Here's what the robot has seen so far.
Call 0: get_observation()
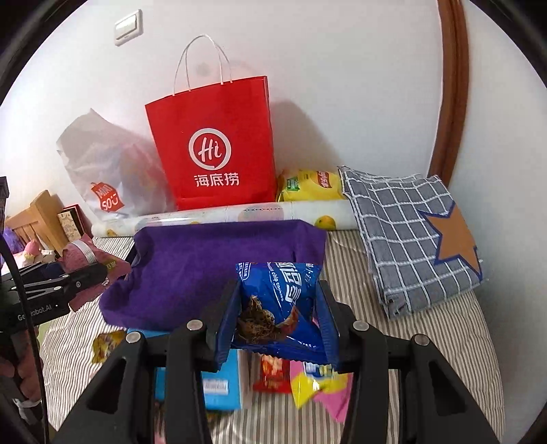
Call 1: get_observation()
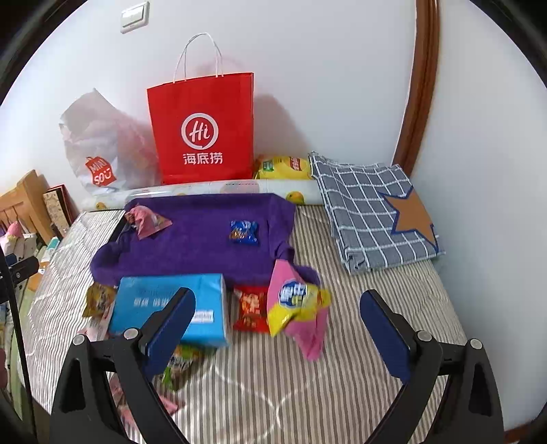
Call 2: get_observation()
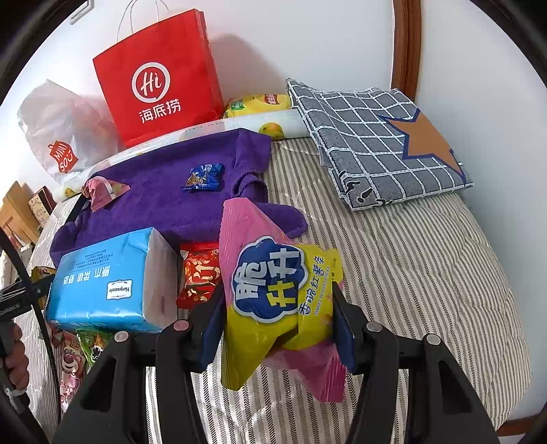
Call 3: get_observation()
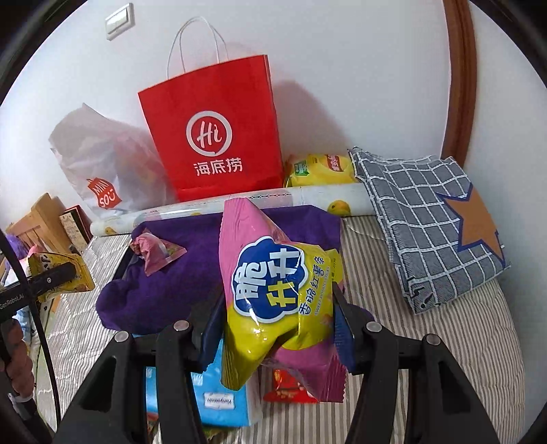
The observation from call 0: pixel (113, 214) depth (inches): 15.7
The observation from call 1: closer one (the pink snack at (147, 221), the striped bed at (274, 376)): striped bed
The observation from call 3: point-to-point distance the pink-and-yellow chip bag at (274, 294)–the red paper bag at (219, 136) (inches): 12.2
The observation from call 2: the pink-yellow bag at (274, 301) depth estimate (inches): 3.3
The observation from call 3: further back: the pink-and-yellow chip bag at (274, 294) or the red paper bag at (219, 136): red paper bag
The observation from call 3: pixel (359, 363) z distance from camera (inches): 2.4
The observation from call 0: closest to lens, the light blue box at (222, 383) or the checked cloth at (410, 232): light blue box
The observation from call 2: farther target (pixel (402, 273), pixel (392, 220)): pixel (392, 220)
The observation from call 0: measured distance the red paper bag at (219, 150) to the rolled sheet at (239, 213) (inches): 4.8
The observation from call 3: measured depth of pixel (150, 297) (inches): 10.6
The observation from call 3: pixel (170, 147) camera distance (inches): 12.9
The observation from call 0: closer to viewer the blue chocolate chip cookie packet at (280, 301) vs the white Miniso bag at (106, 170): blue chocolate chip cookie packet
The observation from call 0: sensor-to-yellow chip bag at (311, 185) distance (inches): 17.2
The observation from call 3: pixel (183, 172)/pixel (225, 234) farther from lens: pixel (183, 172)
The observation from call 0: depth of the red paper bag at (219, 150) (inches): 13.7
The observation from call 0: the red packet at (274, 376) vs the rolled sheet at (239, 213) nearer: red packet
